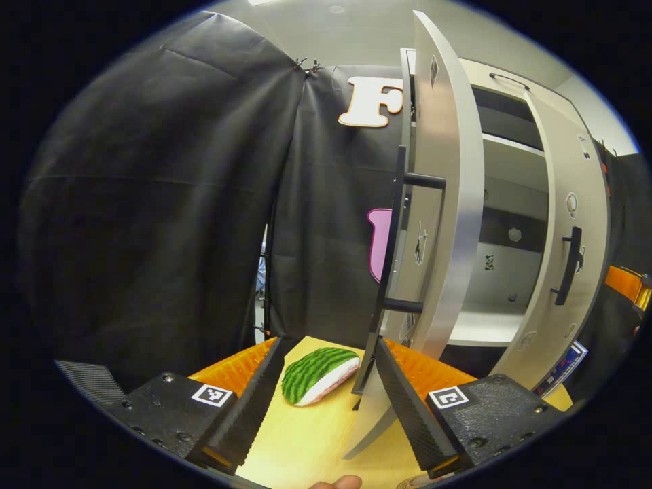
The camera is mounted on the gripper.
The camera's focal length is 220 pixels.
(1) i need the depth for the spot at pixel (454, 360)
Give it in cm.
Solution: Close to 45.3 cm.
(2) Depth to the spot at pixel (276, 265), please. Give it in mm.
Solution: Looks like 708 mm.
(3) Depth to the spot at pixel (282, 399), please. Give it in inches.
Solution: 16.9 in, roughly.
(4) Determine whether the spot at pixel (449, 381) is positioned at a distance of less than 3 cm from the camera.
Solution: No.
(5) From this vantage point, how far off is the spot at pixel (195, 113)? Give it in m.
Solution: 0.341 m or so.
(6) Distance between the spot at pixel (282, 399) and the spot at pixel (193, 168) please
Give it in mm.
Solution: About 680 mm.
